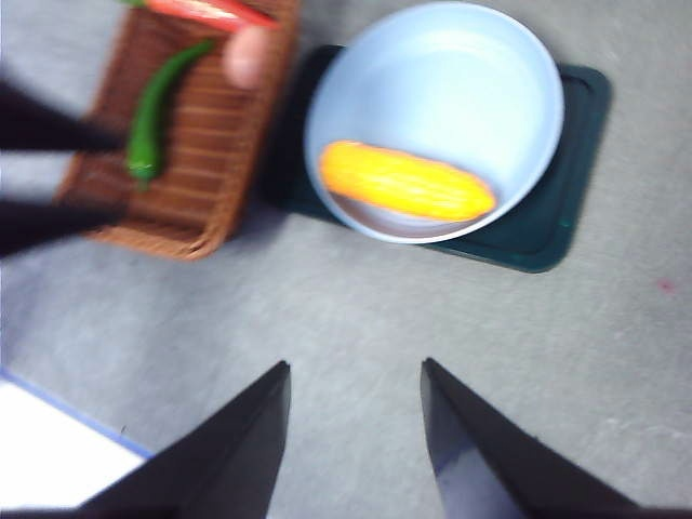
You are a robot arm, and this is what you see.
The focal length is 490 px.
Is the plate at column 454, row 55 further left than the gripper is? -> No
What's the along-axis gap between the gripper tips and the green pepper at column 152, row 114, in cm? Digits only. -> 38.5
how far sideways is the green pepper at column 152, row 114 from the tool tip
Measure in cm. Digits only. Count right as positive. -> -19.4
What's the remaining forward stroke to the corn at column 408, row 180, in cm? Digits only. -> 24.8
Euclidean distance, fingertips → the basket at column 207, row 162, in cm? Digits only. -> 39.0
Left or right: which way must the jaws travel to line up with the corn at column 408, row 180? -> right
